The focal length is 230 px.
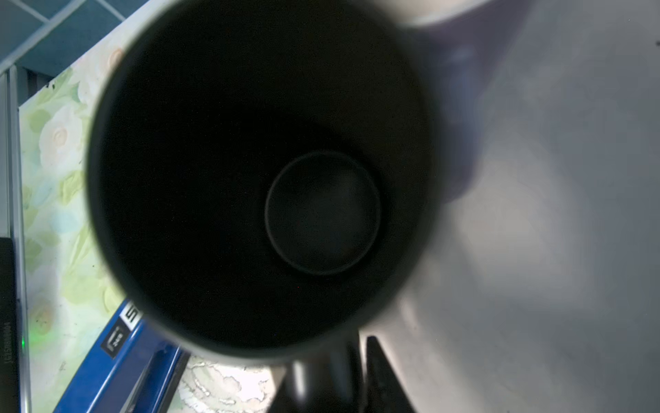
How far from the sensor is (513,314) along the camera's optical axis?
11.6 cm

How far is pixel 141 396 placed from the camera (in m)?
0.150

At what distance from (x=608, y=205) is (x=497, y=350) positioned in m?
0.085

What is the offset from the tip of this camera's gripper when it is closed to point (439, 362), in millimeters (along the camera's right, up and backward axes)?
(55, -21, -27)

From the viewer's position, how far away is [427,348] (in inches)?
4.88

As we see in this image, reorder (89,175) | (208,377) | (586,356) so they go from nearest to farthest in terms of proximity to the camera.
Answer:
1. (89,175)
2. (586,356)
3. (208,377)

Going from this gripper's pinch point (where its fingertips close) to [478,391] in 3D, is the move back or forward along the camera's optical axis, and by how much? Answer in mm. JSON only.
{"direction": "forward", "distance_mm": 21}

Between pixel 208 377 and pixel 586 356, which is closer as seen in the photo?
pixel 586 356

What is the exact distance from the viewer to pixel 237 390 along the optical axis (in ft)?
0.488

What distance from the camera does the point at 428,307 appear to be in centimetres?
12.7

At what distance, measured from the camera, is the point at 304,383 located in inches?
2.48

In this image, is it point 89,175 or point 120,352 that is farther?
point 120,352

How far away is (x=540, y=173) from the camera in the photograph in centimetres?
12.1

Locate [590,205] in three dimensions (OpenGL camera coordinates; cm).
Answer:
(12.5, 0.5, -11.4)

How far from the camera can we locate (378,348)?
0.085 metres

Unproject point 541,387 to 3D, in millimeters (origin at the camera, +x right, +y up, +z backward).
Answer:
(97, -75, -109)

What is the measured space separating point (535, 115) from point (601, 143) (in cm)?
3.2

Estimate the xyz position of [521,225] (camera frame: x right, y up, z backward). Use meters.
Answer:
(0.096, -0.005, -0.120)

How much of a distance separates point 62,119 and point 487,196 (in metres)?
0.393

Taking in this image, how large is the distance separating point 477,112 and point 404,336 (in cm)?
12.5

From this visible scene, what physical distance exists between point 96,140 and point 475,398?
0.565 feet

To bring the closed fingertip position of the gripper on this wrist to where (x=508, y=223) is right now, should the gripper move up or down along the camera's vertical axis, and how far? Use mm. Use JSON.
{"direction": "up", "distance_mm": 47}

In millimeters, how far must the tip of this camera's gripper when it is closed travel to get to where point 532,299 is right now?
101

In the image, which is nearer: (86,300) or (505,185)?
(505,185)

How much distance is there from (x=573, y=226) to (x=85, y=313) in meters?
0.344

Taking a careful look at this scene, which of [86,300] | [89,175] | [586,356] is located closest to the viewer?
[89,175]

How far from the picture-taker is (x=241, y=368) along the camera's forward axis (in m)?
0.150
